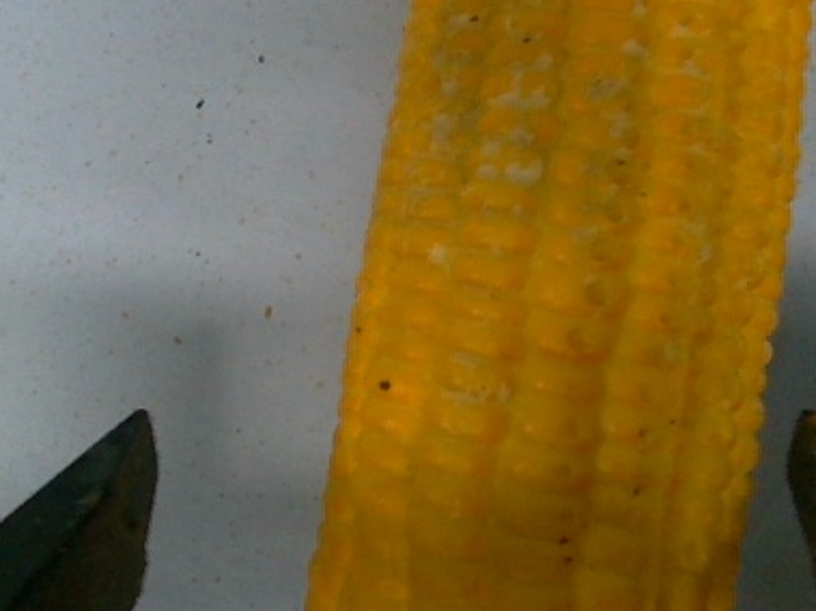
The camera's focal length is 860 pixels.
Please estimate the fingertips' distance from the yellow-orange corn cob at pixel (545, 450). Approximately 2.1 cm.
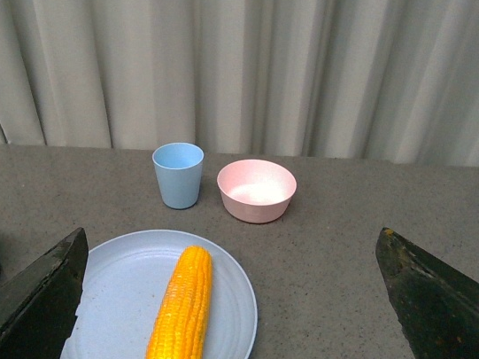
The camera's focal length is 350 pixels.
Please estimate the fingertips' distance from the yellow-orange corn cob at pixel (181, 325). Approximately 26.1 cm.
